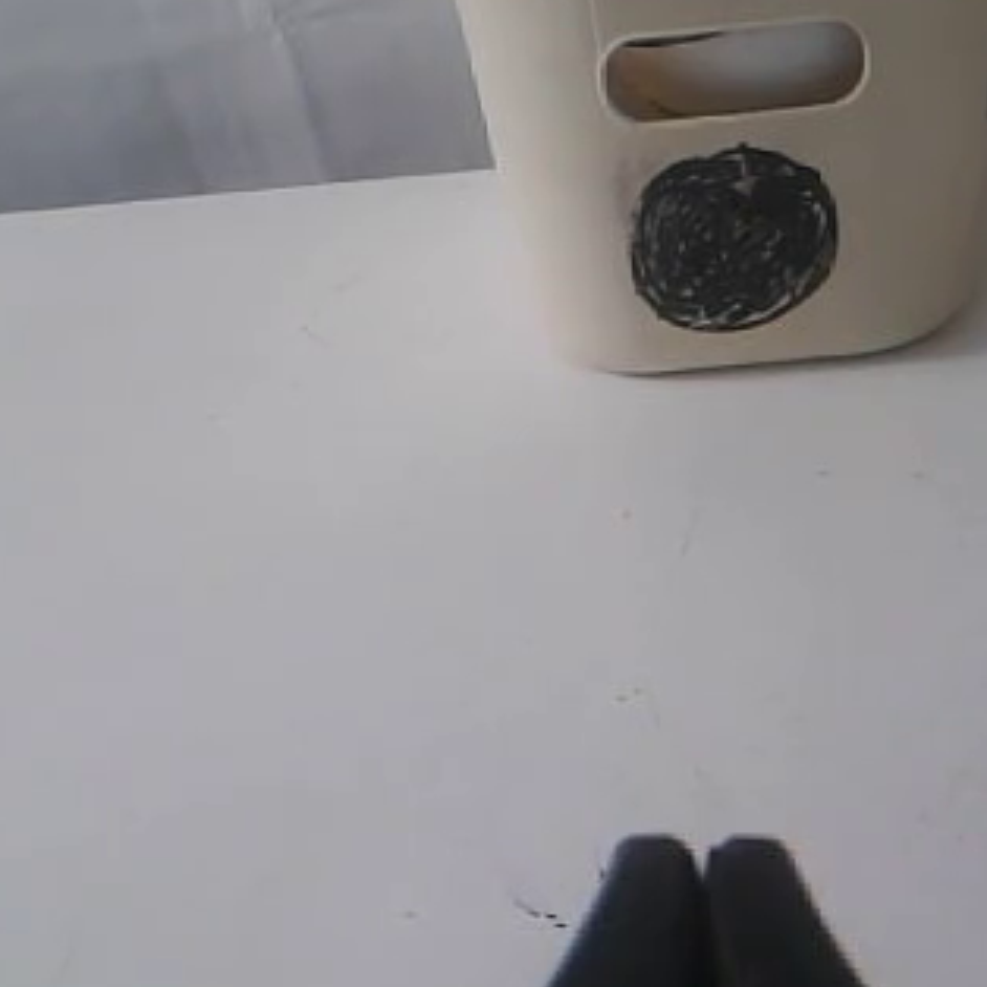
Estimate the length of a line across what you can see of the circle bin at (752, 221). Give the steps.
Real size ≈ 15.5 cm
Edges: (485, 113), (985, 113)
Size in pixels = 985 − 485 = 500 px
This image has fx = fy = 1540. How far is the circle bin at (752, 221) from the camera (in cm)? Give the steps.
Distance from the camera = focal length × real size / size in pixels = 1540 × 15.5 / 500 = 47.7 cm
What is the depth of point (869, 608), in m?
0.41
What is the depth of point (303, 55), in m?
0.75
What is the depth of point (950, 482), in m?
0.46
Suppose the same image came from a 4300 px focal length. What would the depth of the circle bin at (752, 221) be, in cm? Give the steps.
Distance from the camera = focal length × real size / size in pixels = 4300 × 15.5 / 500 = 133.3 cm
